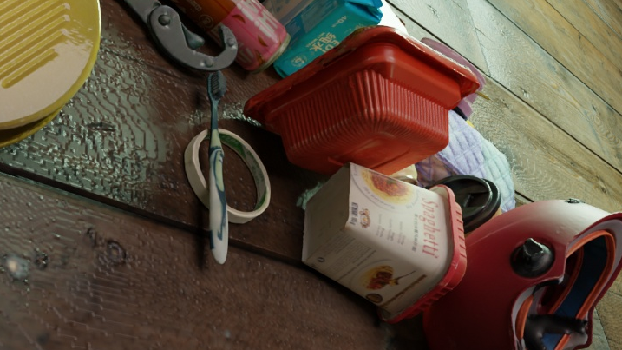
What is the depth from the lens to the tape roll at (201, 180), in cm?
68.0
